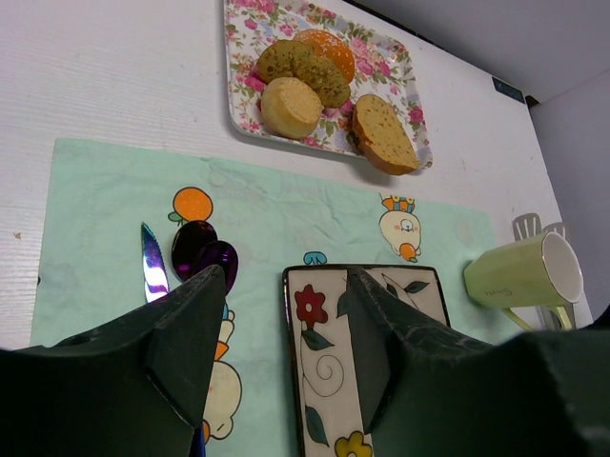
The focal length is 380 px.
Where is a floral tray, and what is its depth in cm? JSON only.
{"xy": [254, 23], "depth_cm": 43.5}
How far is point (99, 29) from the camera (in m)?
0.34
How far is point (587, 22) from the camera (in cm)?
62.3
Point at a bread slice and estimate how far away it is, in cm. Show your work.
Position in the image: (384, 143)
Opposite edges: (360, 97), (399, 174)
Apparent size = √((399 − 360)² + (174 − 97)²) = 86 px
Real size ≈ 10.7 cm
Depth = focal length × real size / apparent size = 380 × 10.7 / 86 = 47.3 cm
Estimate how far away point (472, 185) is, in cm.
57.8
